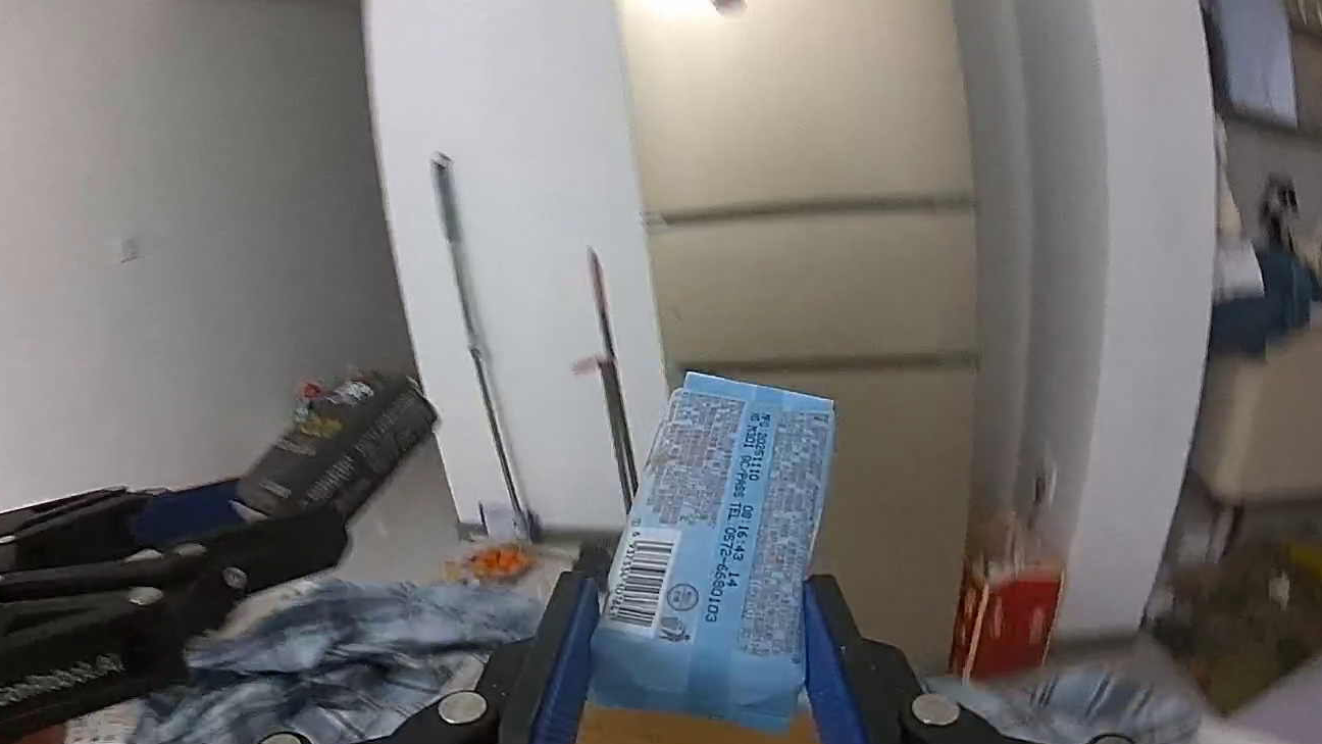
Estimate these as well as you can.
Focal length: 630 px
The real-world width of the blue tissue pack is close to 0.039 m.
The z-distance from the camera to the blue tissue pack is 0.126 m.
